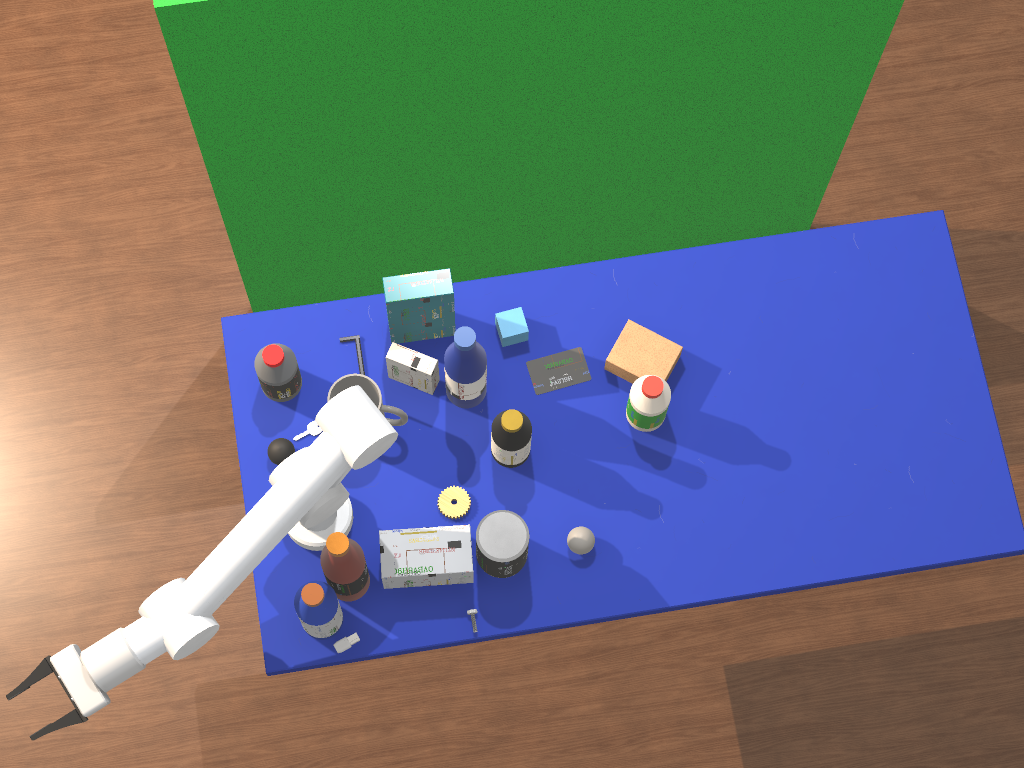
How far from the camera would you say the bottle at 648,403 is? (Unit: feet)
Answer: 9.0 feet.
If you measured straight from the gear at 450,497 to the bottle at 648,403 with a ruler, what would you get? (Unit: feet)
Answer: 1.0 feet.
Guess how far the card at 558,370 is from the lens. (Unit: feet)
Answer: 9.4 feet.
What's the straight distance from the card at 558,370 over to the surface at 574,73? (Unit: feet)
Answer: 1.7 feet.
